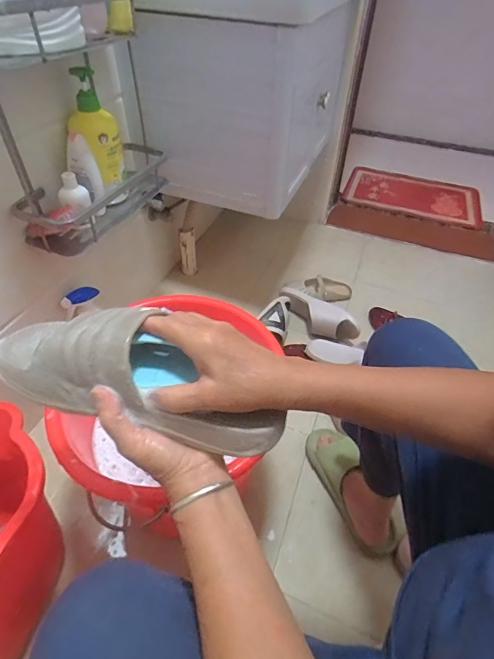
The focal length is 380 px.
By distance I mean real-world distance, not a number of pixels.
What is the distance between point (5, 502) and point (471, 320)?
4.373 feet

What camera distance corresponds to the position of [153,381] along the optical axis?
1.123 ft

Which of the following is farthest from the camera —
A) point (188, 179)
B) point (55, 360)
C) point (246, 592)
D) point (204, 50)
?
point (188, 179)

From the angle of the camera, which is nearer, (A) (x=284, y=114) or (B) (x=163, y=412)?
(B) (x=163, y=412)

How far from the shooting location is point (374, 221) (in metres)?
1.57

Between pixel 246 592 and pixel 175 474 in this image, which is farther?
pixel 175 474

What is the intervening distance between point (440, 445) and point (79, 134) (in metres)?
0.72

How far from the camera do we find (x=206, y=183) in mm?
896

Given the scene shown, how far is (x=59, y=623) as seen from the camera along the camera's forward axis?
1.066ft

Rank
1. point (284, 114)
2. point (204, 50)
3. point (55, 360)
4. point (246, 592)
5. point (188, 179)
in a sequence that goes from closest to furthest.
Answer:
point (246, 592) < point (55, 360) < point (204, 50) < point (284, 114) < point (188, 179)

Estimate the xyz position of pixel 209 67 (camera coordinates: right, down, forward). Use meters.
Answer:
(-0.075, -0.523, 0.700)

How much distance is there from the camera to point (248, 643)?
10.78 inches

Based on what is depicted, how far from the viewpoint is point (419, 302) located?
1.30 meters

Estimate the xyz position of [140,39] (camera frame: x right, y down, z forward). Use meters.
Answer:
(-0.206, -0.565, 0.681)

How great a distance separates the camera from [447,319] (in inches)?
49.92

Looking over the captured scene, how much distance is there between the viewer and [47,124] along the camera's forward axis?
26.80 inches

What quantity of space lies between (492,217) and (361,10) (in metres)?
1.84

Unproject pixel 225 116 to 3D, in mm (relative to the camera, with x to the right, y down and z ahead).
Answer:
(-45, -458, 767)

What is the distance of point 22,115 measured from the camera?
2.053ft

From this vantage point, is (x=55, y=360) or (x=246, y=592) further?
(x=55, y=360)

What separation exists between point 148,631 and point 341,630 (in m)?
0.54

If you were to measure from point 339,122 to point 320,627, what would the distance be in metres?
1.41

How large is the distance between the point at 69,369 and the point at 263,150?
657 mm
